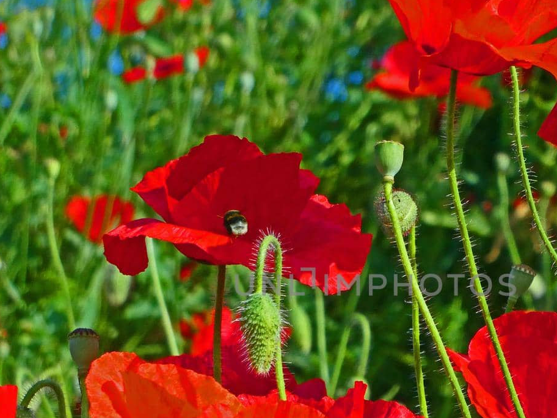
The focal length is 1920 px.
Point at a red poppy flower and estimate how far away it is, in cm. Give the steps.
Pixel: (255, 201)
Opposite edges: (134, 191), (371, 236)
Span in pixels = √((371 − 134)² + (236 − 191)²) = 241 px
True span ≈ 7.1 cm
Distance from the camera = focal length × true span / span in pixels = 1920 × 7.1 / 241 = 56.6 cm
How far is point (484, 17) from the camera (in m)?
0.554
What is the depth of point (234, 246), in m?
0.551
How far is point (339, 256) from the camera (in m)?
0.574
